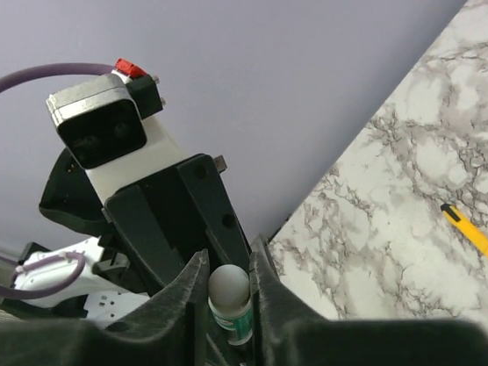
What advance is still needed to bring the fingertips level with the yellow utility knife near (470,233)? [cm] about 16.5 cm
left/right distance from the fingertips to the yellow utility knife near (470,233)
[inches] right by 10.9 in
